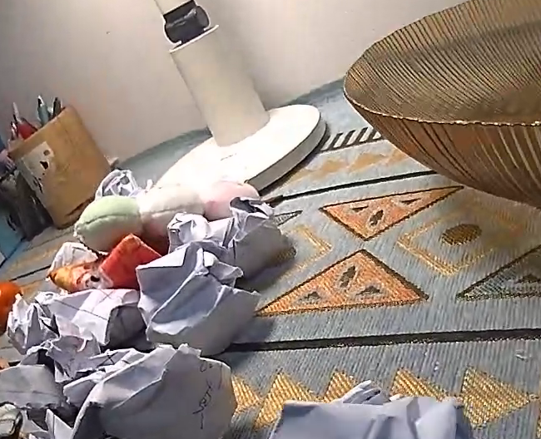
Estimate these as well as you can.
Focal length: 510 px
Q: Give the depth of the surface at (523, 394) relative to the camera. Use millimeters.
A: 143
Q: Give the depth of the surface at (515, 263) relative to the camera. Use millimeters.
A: 196
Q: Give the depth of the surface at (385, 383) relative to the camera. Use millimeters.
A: 176
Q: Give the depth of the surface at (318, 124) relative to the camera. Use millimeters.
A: 394
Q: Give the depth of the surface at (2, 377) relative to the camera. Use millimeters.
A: 213
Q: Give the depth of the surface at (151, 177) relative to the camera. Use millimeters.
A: 558
